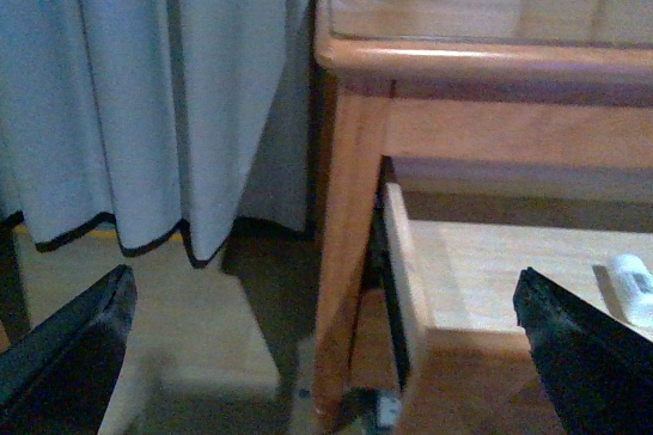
the medicine bottle at 639,290 offset left or right of the fingertips = 21.6 cm right.
remaining gripper advance to the medicine bottle at 639,290 = 14.6 cm.
